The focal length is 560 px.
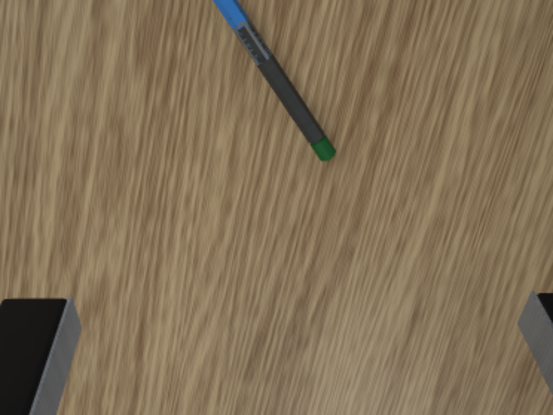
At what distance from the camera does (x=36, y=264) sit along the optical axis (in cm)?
21.1

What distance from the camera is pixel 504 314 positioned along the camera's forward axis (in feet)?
0.868

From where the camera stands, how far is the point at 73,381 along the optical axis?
230 millimetres

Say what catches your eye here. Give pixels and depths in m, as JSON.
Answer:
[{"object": "pencil", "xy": [260, 54], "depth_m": 0.196}]

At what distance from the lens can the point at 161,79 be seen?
198 millimetres

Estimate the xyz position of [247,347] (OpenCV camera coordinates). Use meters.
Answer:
(-0.013, 0.060, 0.242)

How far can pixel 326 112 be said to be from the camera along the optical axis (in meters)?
0.215

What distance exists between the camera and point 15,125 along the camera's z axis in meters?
0.193

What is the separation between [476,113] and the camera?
0.228 meters

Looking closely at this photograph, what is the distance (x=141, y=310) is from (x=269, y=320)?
0.054 m

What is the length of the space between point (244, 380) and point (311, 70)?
13.6cm

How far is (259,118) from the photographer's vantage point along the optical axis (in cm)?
21.0

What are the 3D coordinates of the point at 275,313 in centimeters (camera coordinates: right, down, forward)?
(0.0, 4.5, 24.0)

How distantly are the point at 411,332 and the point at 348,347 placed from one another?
0.029 metres
